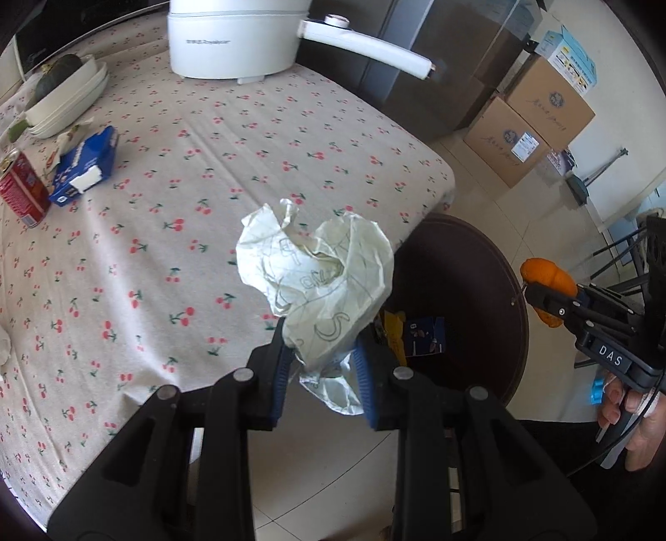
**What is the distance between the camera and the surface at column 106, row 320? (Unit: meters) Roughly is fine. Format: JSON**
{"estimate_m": 0.14}

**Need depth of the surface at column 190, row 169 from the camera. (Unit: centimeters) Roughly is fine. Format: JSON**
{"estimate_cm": 20}

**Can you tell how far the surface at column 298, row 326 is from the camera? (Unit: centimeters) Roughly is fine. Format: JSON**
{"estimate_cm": 9}

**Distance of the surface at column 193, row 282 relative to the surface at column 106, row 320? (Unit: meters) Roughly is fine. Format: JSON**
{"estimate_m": 0.09}

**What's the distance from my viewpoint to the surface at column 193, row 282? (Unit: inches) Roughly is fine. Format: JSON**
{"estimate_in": 6}

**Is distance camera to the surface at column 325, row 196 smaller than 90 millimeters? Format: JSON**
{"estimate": false}

